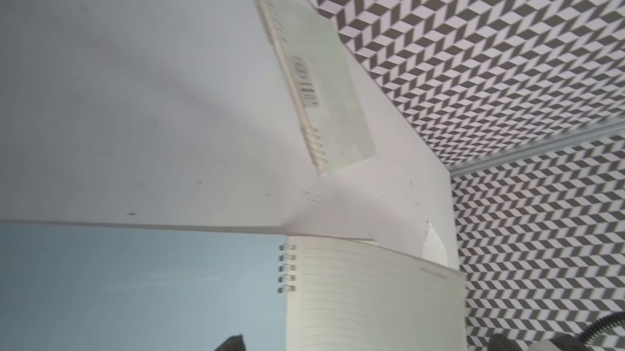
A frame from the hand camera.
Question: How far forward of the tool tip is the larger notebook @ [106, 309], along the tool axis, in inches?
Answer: 1.9 inches

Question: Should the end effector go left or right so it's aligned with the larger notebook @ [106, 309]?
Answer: left

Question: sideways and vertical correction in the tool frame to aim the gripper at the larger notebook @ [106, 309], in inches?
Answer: left by 6.0 inches, down by 1.7 inches

